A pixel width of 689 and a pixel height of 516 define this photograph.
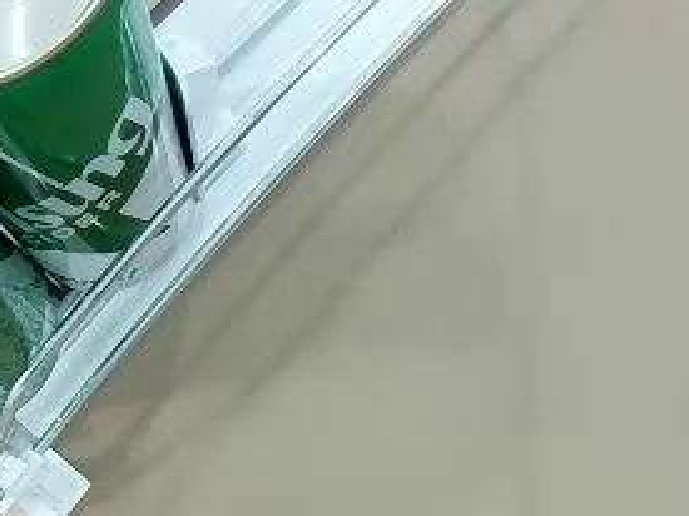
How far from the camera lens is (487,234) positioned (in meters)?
0.28

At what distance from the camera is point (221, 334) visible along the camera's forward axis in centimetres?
26.8

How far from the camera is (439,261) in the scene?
27.8cm

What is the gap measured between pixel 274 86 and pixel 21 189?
0.13 m

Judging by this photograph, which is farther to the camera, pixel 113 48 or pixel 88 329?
pixel 88 329

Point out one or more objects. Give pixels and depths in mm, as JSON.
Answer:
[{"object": "green cans", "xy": [8, 46], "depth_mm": 138}]

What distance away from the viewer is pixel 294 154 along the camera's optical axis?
28.1 centimetres

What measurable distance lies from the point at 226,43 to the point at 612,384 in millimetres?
165

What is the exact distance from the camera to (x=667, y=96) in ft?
0.98

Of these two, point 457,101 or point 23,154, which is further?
point 457,101

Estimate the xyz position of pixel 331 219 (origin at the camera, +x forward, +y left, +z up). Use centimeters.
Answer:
(28.0, 0.4, 1.2)

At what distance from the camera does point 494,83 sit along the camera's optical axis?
11.62 inches

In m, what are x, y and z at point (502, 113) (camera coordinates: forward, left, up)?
(0.293, -0.051, 0.048)

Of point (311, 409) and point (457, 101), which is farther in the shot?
point (457, 101)

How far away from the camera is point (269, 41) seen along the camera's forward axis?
0.952ft

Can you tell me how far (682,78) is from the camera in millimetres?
303

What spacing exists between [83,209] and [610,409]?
168 mm

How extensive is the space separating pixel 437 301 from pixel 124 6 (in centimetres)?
15.1
